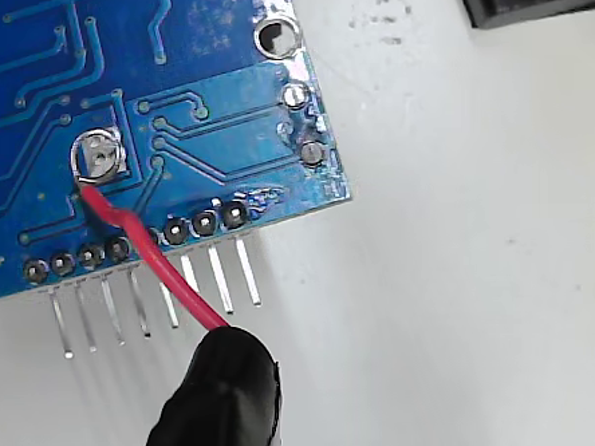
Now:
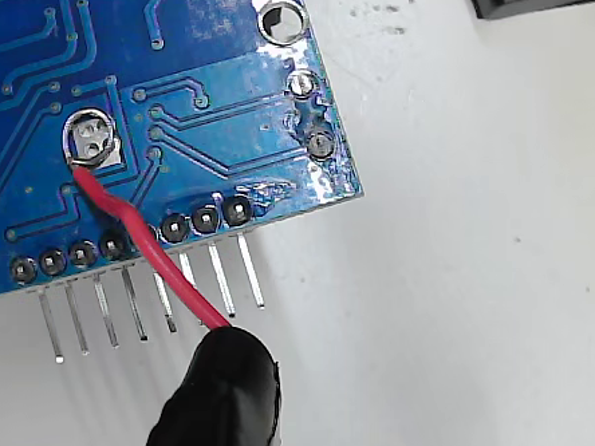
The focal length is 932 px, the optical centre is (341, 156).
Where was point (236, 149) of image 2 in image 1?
[233, 157]
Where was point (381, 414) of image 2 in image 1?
[379, 409]
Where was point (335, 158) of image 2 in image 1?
[325, 165]
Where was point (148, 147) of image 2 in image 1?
[151, 156]
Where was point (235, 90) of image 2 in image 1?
[232, 102]
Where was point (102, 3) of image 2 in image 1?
[109, 21]
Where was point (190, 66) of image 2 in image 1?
[191, 79]
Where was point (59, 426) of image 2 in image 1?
[71, 421]
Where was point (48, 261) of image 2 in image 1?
[59, 263]
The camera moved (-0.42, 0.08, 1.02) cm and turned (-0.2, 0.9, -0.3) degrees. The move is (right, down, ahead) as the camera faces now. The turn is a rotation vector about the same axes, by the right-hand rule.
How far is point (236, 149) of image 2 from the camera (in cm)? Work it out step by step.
In image 1: (233, 157)
Lens distortion: small
Corrected for the turn = (233, 157) rotated by (0.2, -0.9, 0.3) degrees = (218, 153)
Disparity in x = 218 - 236 = -18 px
Pixels from centre = 218 - 341 = -123 px
Depth = (focal length * move right - pixels from centre * move ahead) / disparity = (932 * (-0.42) - (-123) * 1.02) / (-18) = (-391.44 - (-125.46)) / (-18) = -265.98 / (-18) = 14.8 cm
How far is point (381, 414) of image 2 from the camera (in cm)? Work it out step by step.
In image 1: (379, 409)
Lens distortion: too large to triangulate
Estimated depth: about 21.9 cm
